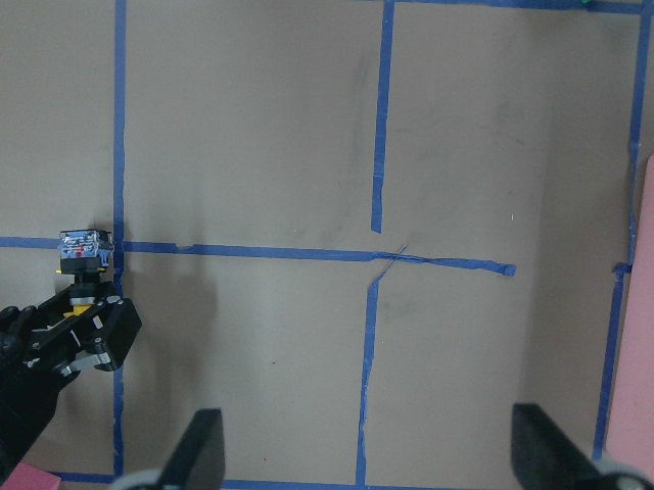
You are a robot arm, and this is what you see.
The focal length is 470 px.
Given the spot at (287, 120) and the spot at (69, 344), return the one closer to the camera. The spot at (69, 344) is closer.
How far off is the spot at (578, 333) from whoever took this picture? (in m) It's about 0.46 m away.
Along the viewing direction, how far away is the spot at (261, 442)? (in m) The depth is 0.47 m.
Can you estimate how far the spot at (287, 120) is from the spot at (261, 442)? (in m) Approximately 0.32 m.
Judging from the image, how far is the spot at (395, 179) from the spot at (182, 345)? (in m) It's about 0.26 m.
From this vantage point, how far off is the spot at (182, 345)? (in m) It's about 0.46 m away.
